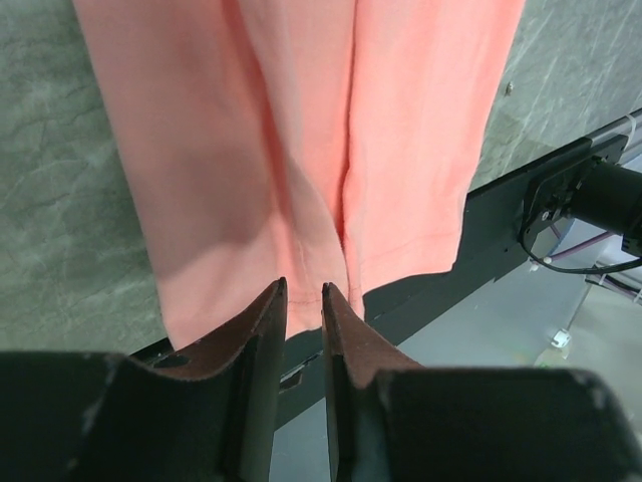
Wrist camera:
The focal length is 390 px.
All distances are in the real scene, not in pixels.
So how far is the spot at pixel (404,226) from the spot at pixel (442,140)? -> 59 millimeters
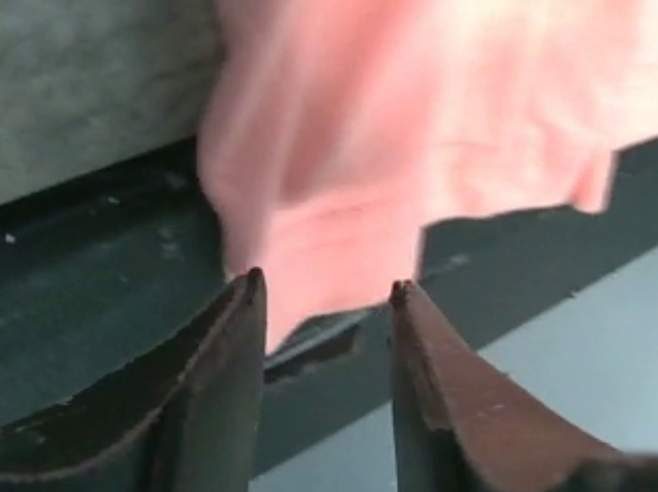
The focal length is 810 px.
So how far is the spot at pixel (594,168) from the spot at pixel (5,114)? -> 152 millimeters
